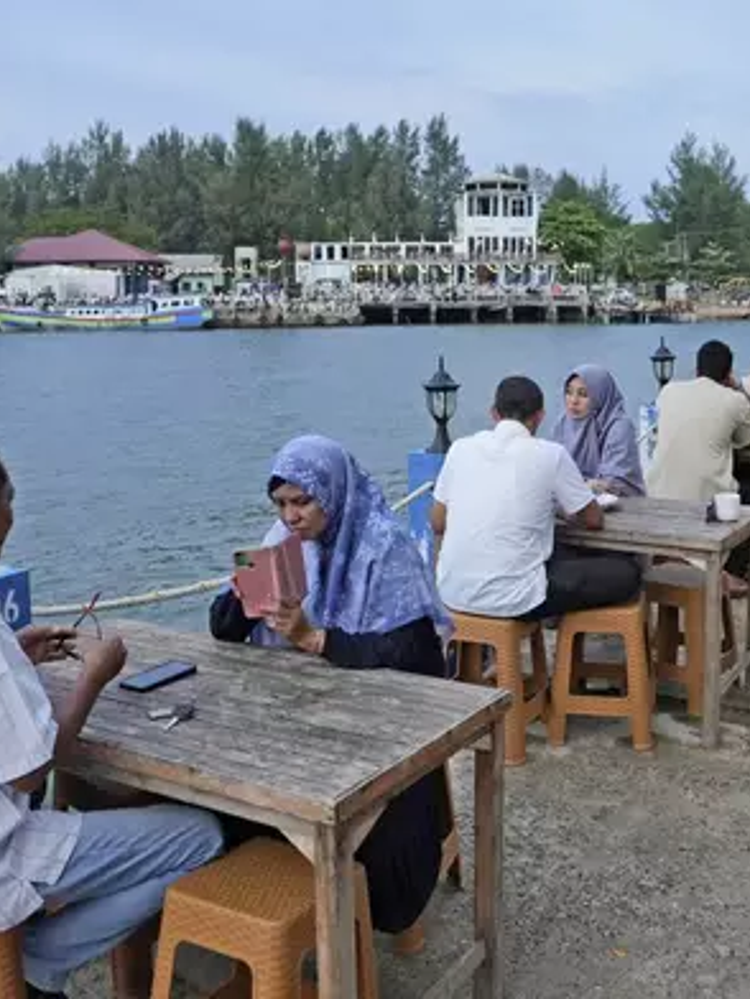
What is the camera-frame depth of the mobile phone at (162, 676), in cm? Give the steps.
Edges: (121, 689), (192, 663)
True size across the line of sight ≈ 13.7 cm
Apparent size = √((192 − 121)² + (689 − 663)²) = 76 px
Focal length ≈ 1230 px
Distance = focal length × true size / apparent size = 1230 × 13.7 / 76 = 221.7 cm
